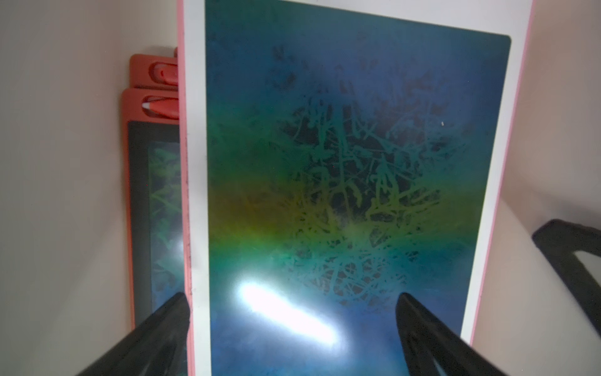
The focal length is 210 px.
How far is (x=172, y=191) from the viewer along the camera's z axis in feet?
0.442

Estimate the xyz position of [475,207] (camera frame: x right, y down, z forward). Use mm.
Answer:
(117, 14, 138)

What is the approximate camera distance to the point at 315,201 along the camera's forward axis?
122mm

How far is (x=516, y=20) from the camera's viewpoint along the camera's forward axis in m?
0.122

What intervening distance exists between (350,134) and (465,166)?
0.257ft

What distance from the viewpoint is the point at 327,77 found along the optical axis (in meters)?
0.111

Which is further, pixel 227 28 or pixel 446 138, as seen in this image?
pixel 446 138

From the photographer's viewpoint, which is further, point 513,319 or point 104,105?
point 513,319

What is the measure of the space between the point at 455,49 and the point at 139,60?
0.586ft

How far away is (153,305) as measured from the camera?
0.475 ft

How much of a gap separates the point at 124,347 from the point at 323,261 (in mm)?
95

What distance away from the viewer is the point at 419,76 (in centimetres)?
11.8

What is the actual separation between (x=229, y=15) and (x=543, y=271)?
1.014ft

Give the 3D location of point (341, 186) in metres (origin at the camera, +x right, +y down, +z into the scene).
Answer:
(0.026, 0.001, 0.122)

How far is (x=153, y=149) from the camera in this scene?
0.129 m

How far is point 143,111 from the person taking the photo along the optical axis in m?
0.124

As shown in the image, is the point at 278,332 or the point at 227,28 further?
the point at 278,332

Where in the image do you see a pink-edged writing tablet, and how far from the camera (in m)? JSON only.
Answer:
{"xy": [341, 130], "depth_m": 0.117}
